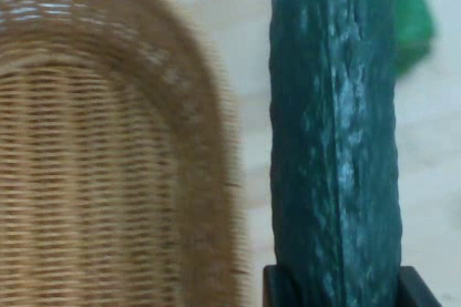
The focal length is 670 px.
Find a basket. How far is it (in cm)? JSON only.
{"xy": [41, 248], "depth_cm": 41.1}
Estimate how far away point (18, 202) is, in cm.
41.7
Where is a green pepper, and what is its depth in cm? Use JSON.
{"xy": [410, 10], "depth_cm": 36.4}
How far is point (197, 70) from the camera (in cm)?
36.7
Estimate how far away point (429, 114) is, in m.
0.41
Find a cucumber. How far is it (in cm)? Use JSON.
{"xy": [335, 136], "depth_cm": 15.7}
